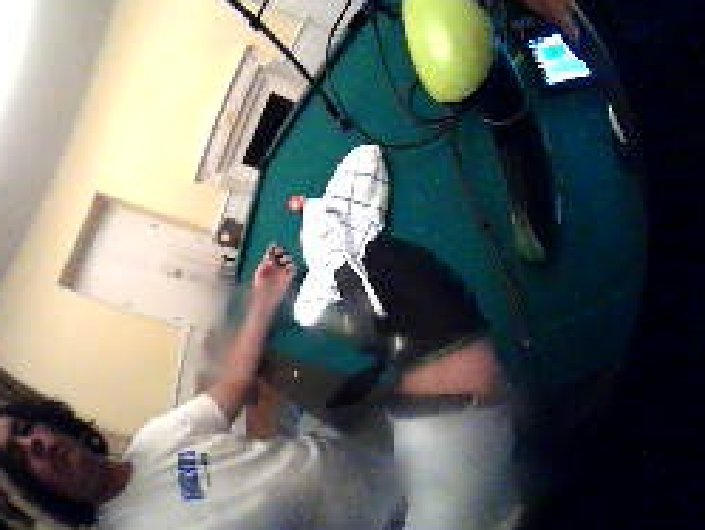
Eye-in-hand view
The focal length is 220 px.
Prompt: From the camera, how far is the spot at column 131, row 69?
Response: 120.5 centimetres, roughly.

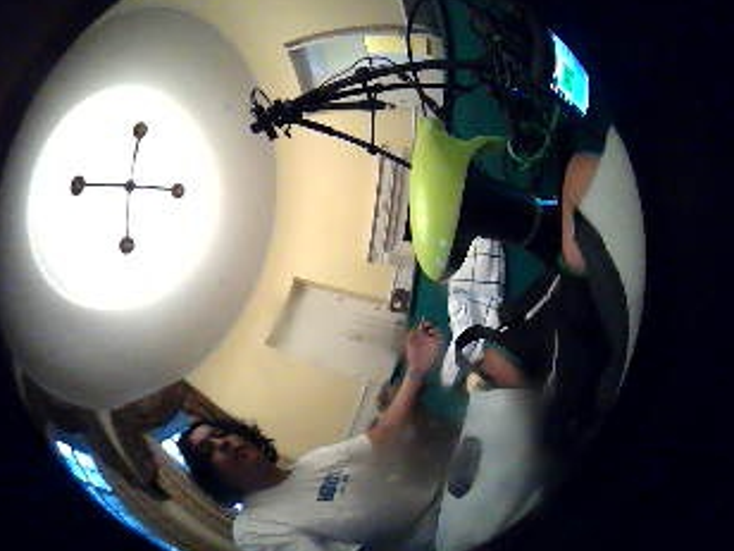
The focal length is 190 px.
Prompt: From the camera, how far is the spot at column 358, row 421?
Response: 229.5 centimetres, roughly.

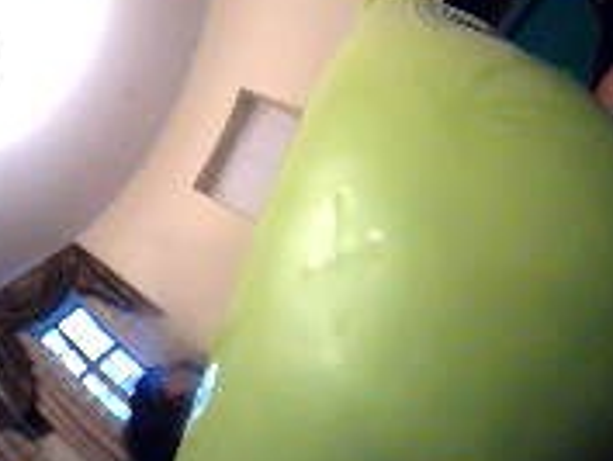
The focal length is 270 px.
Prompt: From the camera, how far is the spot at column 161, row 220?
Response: 300.7 centimetres, roughly.

